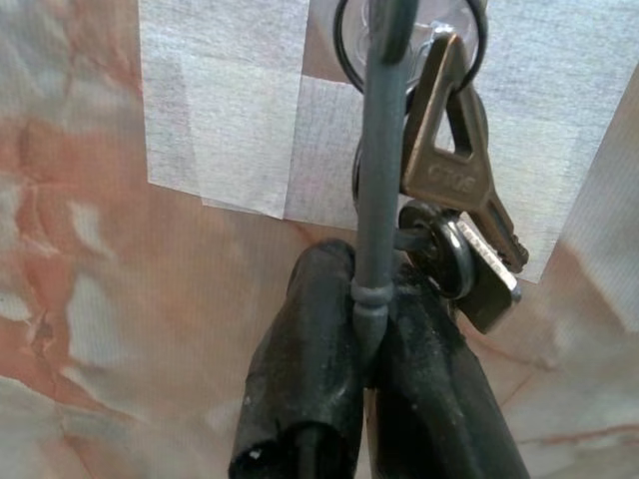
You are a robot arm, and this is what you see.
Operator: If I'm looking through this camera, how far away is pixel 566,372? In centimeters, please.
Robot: 15.5
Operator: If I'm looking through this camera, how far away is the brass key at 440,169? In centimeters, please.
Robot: 7.4
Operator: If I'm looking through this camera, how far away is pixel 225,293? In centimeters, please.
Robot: 15.4
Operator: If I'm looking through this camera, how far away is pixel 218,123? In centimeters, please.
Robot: 12.9
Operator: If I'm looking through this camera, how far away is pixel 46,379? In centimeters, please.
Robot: 18.9
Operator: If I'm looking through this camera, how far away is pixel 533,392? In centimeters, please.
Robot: 16.0
